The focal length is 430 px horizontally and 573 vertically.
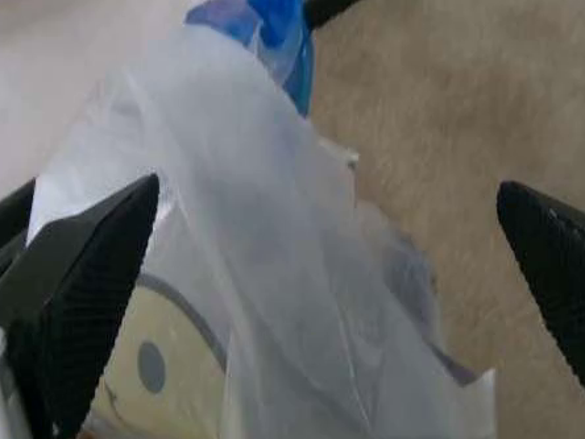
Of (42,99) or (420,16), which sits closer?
(42,99)

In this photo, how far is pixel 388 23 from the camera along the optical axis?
59.7cm

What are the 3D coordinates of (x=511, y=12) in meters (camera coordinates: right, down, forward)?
(0.309, -0.218, 0.591)

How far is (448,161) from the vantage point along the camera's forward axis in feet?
1.664

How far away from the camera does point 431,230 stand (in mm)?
475

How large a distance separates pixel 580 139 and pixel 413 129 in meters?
0.197

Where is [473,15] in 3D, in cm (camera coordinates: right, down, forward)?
(25.6, -21.6, 59.4)

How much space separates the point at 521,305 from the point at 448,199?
0.110 metres

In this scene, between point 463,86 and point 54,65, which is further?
point 463,86

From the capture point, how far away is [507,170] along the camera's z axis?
497 mm

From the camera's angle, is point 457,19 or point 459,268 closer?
point 459,268

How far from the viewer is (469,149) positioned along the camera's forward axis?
1.674 feet

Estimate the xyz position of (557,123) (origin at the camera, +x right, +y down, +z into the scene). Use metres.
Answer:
(0.324, -0.088, 0.517)

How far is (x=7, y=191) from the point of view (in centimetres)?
46.5

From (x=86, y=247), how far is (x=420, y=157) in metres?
0.471

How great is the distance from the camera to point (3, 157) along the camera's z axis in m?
0.441

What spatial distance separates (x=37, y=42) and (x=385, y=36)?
0.423 m

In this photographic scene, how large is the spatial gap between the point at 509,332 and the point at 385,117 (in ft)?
0.758

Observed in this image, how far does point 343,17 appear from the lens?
0.606 m

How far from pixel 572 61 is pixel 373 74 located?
26.0 cm

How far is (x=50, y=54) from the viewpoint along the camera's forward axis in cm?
41.1
